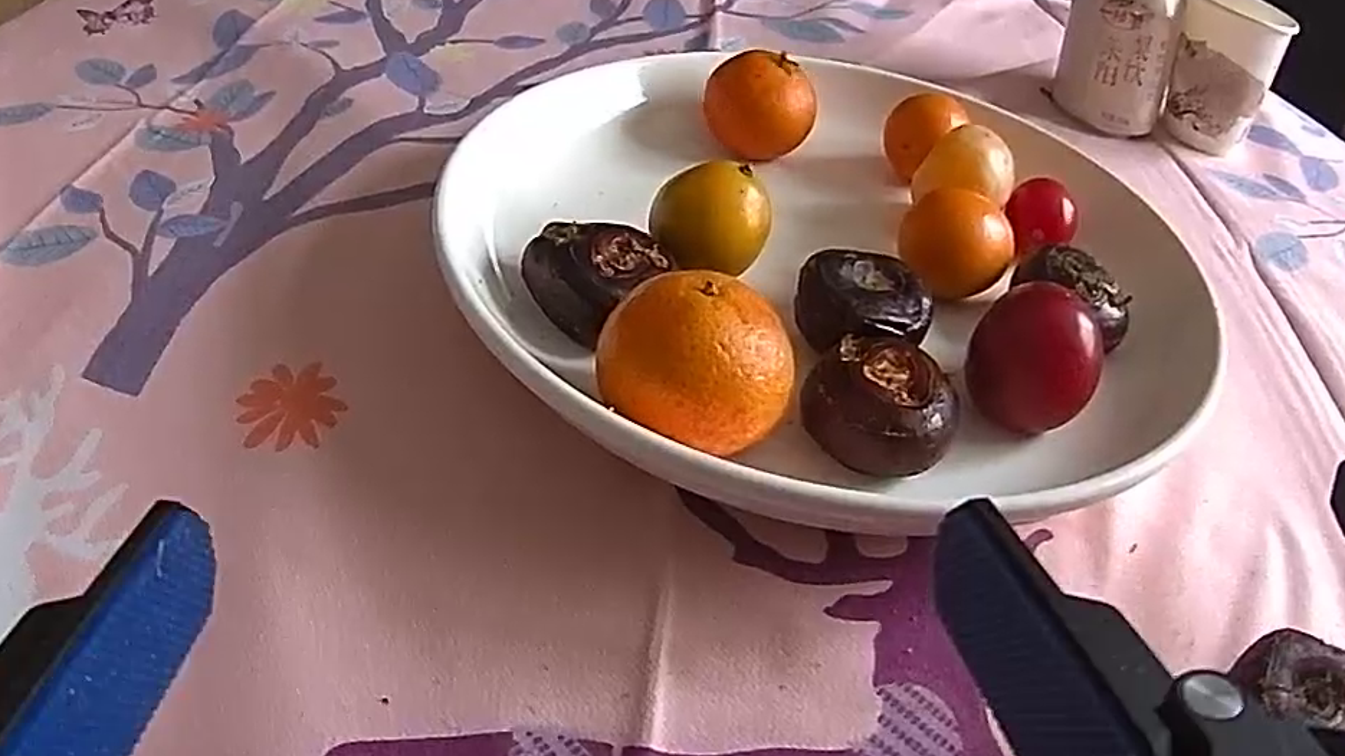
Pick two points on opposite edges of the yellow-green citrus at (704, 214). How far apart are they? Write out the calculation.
Actual span ≈ 3.7 cm
Endpoints: (651, 207), (771, 224)
Span in the image = √((771 − 651)² + (224 − 207)²) = 121 px
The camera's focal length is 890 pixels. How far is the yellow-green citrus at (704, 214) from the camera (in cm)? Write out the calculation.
Distance = focal length × actual span / span in the image = 890 × 3.7 / 121 = 27.2 cm
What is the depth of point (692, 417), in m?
0.193
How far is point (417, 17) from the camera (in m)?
0.489
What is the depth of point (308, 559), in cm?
19.6
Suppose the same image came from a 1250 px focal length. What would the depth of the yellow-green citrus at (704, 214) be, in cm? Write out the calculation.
Distance = focal length × actual span / span in the image = 1250 × 3.7 / 121 = 38.2 cm
